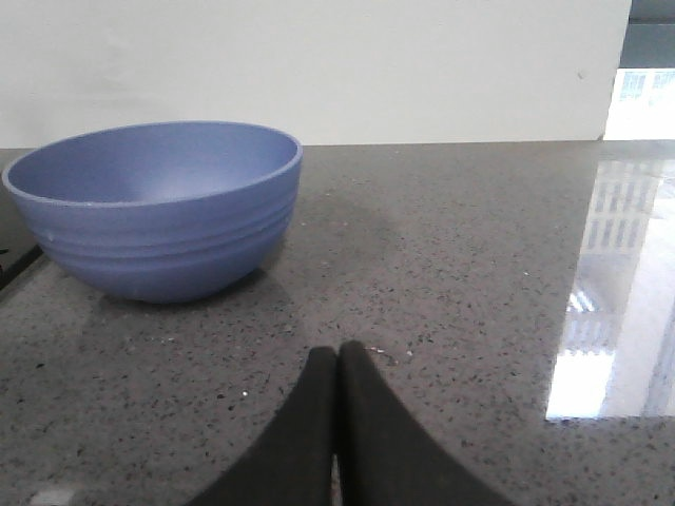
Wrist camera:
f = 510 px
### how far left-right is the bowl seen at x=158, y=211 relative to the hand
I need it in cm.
left: 7.4

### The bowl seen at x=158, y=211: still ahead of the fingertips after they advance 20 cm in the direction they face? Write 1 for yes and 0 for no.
0

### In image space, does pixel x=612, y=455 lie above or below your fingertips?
below

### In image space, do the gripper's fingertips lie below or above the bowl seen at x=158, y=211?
below

